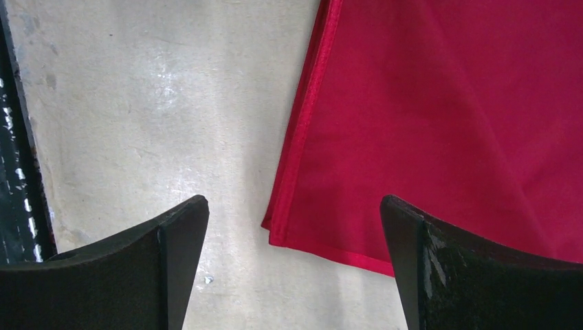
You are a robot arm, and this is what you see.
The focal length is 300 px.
> Estimate how much forward motion is left before the fingertips draw even with the cloth @ column 436, row 120.
6.7 centimeters from the fingertips.
> Tell me the sideways offset of the cloth @ column 436, row 120 relative to the end effector.
About 9.4 centimeters right.
